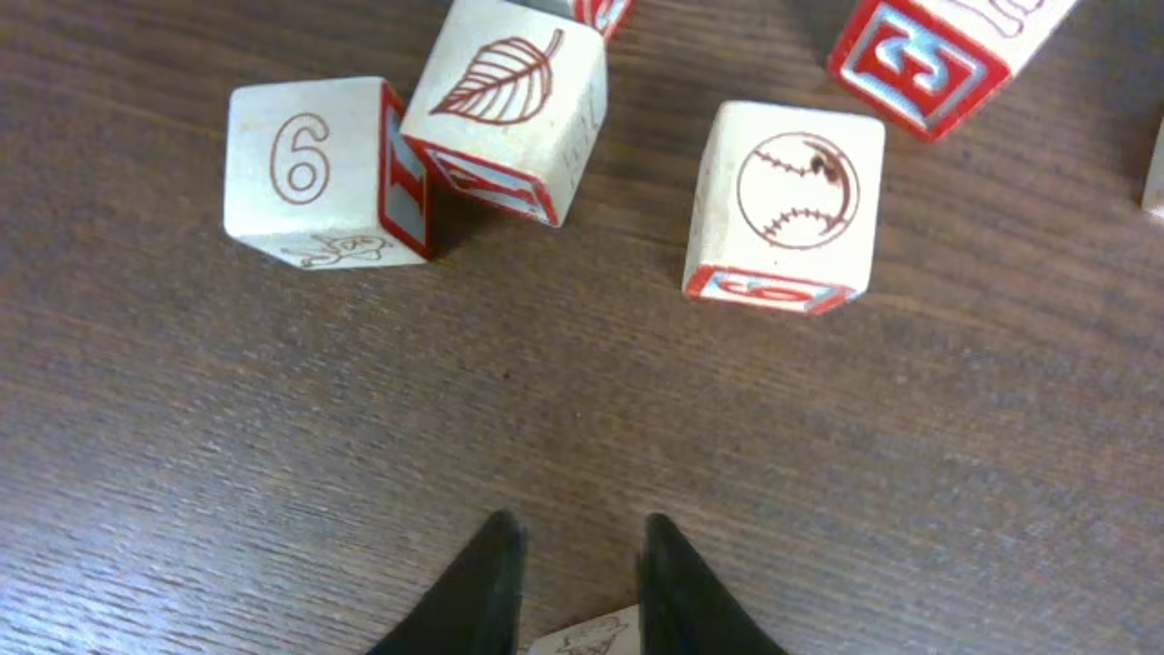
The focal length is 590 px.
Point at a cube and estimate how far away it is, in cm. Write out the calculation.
Position in the image: (324, 206)
Endpoints: (226, 173), (426, 173)
Span in the image = 426 − 226 = 200 px
Actual span ≈ 3.9 cm
Distance = focal length × actual span ÷ span in the image = 590 × 3.9 ÷ 200 = 11.5 cm
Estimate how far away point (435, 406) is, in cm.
13.4
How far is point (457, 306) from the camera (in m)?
0.137
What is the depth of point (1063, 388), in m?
0.123
